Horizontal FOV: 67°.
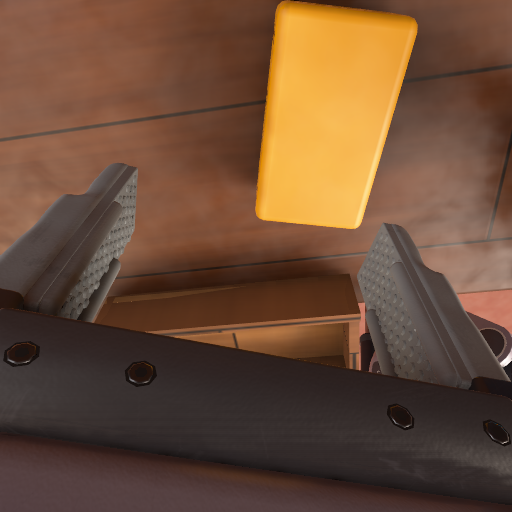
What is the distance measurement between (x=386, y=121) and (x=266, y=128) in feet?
0.216

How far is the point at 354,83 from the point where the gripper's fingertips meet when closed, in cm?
10.4

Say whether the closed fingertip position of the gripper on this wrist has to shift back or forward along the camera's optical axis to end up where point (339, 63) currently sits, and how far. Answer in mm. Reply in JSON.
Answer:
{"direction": "forward", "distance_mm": 41}

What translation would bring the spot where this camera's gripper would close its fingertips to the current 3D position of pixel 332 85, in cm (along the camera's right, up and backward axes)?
(4.0, 7.7, -4.7)

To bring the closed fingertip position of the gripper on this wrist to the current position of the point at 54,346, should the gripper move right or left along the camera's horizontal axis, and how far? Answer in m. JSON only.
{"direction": "left", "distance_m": 0.032}

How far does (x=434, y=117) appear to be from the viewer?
256 mm

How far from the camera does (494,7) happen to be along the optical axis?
22.0 cm

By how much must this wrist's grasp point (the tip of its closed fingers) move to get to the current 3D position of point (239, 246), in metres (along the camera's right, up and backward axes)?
(-0.014, -0.004, -0.165)

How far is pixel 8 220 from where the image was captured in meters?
0.310

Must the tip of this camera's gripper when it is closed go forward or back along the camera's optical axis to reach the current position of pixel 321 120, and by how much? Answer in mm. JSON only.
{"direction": "forward", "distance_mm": 57}

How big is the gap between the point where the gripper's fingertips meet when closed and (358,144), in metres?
0.100

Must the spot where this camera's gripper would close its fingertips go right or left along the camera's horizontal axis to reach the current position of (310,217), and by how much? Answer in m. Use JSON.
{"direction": "right", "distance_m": 0.035}

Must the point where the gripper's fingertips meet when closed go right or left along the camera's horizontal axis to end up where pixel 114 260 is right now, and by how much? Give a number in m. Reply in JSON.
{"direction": "left", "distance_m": 0.048}

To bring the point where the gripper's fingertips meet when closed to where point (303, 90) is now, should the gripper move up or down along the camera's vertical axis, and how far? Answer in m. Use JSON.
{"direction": "up", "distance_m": 0.075}

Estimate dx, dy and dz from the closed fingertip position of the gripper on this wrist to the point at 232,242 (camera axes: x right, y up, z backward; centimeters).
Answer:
(-2.0, -0.1, -16.3)

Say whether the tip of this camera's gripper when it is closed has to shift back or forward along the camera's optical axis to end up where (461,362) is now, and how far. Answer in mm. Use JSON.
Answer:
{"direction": "back", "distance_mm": 59}

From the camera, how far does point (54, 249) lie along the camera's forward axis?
0.092 m

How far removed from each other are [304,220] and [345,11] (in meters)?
0.114

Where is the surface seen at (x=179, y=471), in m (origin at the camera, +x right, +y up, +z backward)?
(-0.010, -0.028, -0.049)

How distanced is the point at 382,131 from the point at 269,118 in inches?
2.49
